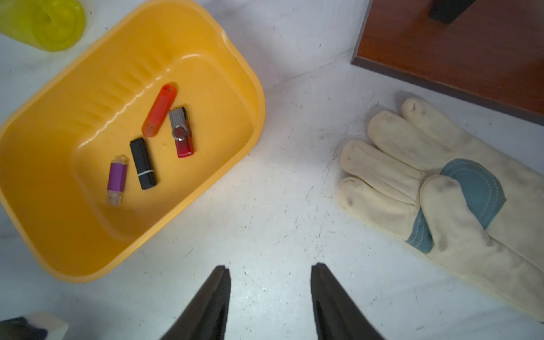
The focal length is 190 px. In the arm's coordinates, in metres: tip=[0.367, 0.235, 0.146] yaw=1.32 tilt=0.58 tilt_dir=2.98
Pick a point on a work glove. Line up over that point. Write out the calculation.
Work glove: at (426, 176)
Where the gripper would land: (276, 226)
Gap right in the image: about 0.163 m
Gap up in the image: about 0.054 m
Image right, in the arm's axes = (cos(yaw), sin(yaw)) = (cos(1.32), sin(1.32)) = (0.248, 0.969)
Image up, in the arm's axes = (-sin(yaw), cos(yaw)) = (-0.969, 0.248)
Move = gap right * image right + gap up * image up = 0.163 * (0.248, 0.969) + 0.054 * (-0.969, 0.248) = (-0.012, 0.171) m
Goal = tip + move = (0.367, 0.235) + (-0.012, 0.171) = (0.355, 0.406) m
Length of the move = sqrt((-0.012)^2 + 0.171^2) = 0.171 m
Already lined up (within 0.02 m)? 0.171 >= 0.02, so no
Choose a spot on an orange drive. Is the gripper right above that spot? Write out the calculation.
Orange drive: at (159, 110)
Where the gripper would land: (276, 226)
Gap right in the image: about -0.138 m
Gap up in the image: about 0.125 m
Image right, in the arm's axes = (cos(yaw), sin(yaw)) = (cos(1.32), sin(1.32)) = (0.248, 0.969)
Image up, in the arm's axes = (-sin(yaw), cos(yaw)) = (-0.969, 0.248)
Move = gap right * image right + gap up * image up = -0.138 * (0.248, 0.969) + 0.125 * (-0.969, 0.248) = (-0.155, -0.103) m
Goal = tip + move = (0.367, 0.235) + (-0.155, -0.103) = (0.212, 0.132) m
Length of the move = sqrt((-0.155)^2 + (-0.103)^2) = 0.186 m
Lined up (within 0.02 m)? 0.186 >= 0.02, so no
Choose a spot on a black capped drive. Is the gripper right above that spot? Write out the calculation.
Black capped drive: at (143, 163)
Where the gripper would land: (276, 226)
Gap right in the image: about -0.154 m
Gap up in the image: about 0.066 m
Image right, in the arm's axes = (cos(yaw), sin(yaw)) = (cos(1.32), sin(1.32)) = (0.248, 0.969)
Image up, in the arm's axes = (-sin(yaw), cos(yaw)) = (-0.969, 0.248)
Move = gap right * image right + gap up * image up = -0.154 * (0.248, 0.969) + 0.066 * (-0.969, 0.248) = (-0.102, -0.133) m
Goal = tip + move = (0.367, 0.235) + (-0.102, -0.133) = (0.265, 0.102) m
Length of the move = sqrt((-0.102)^2 + (-0.133)^2) = 0.168 m
Lined up (within 0.02 m)? 0.168 >= 0.02, so no
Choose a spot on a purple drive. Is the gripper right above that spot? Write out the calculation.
Purple drive: at (117, 179)
Where the gripper would land: (276, 226)
Gap right in the image: about -0.187 m
Gap up in the image: about 0.048 m
Image right, in the arm's axes = (cos(yaw), sin(yaw)) = (cos(1.32), sin(1.32)) = (0.248, 0.969)
Image up, in the arm's axes = (-sin(yaw), cos(yaw)) = (-0.969, 0.248)
Move = gap right * image right + gap up * image up = -0.187 * (0.248, 0.969) + 0.048 * (-0.969, 0.248) = (-0.093, -0.169) m
Goal = tip + move = (0.367, 0.235) + (-0.093, -0.169) = (0.274, 0.066) m
Length of the move = sqrt((-0.093)^2 + (-0.169)^2) = 0.193 m
Lined up (within 0.02 m)? 0.193 >= 0.02, so no
